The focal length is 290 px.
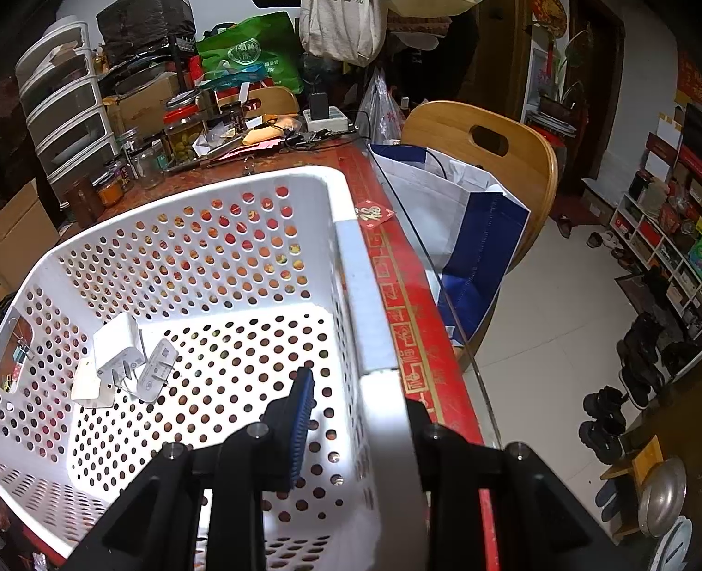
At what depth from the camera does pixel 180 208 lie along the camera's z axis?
0.552ft

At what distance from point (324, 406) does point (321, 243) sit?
11.1 centimetres

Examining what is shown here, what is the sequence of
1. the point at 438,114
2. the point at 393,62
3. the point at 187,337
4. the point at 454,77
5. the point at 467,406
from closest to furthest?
the point at 467,406
the point at 187,337
the point at 438,114
the point at 393,62
the point at 454,77

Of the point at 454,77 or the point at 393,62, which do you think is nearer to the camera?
the point at 393,62

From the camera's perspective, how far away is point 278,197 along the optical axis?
17.6 cm

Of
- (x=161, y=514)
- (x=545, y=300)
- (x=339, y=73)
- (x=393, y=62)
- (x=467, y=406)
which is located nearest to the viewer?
(x=161, y=514)

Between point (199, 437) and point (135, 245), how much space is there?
156mm

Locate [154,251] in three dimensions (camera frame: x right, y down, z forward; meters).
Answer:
(-0.156, -0.030, 0.186)

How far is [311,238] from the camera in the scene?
19.5cm

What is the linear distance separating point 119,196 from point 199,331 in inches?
23.02

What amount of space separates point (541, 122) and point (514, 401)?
1.676 metres

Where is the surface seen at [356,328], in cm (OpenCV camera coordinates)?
(0.2, 1.3, 8.3)

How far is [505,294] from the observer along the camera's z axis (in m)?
1.247

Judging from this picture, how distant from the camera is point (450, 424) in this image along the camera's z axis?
176 millimetres

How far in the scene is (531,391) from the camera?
0.906m

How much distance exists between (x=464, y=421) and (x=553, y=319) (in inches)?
52.41

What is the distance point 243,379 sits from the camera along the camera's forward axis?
19.2 centimetres

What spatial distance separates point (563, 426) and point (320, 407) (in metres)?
1.149

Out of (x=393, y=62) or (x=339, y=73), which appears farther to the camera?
(x=339, y=73)

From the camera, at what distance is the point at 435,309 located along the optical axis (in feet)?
0.818

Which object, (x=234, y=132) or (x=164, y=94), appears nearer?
(x=234, y=132)

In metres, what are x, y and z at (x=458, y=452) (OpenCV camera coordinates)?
(0.031, 0.046, 0.066)

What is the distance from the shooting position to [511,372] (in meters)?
0.973
